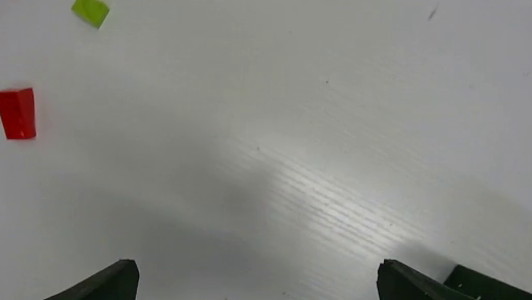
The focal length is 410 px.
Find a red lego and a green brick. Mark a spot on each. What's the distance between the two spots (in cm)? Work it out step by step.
Red lego: pixel (14, 103), depth ≈ 26.2 cm
Green brick: pixel (90, 8), depth ≈ 26.7 cm
Offset across the image ≈ 8.0 cm
Depth offset = 26.7 - 26.2 = 0.5 cm
Straight-line distance = √(offset across the image² + depth offset²) = √(8.0² + 0.5²) = 8.0 cm
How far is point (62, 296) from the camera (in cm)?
10.5
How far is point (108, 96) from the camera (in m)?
0.278
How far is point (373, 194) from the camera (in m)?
0.285
